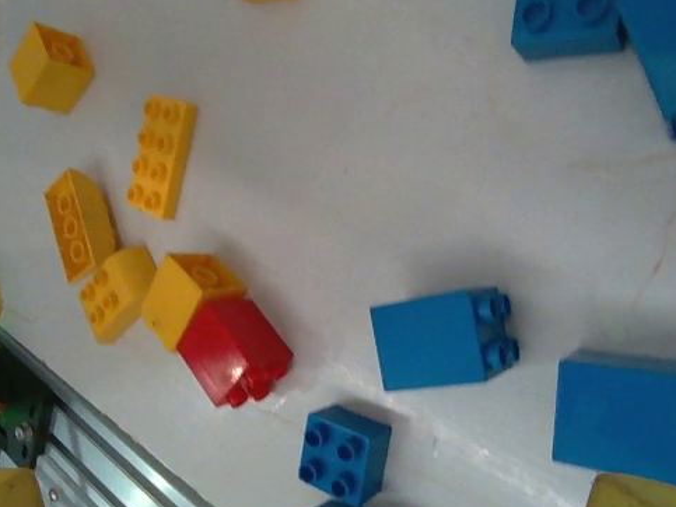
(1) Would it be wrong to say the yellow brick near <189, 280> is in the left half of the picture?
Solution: no
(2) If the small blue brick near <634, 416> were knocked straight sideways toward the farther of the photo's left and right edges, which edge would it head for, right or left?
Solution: left
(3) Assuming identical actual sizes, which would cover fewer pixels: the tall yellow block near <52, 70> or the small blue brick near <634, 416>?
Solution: the tall yellow block
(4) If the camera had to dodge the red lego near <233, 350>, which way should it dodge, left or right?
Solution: right
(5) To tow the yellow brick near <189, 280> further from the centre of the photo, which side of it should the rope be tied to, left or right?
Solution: left
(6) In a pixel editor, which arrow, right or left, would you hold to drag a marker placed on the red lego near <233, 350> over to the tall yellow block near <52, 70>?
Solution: left
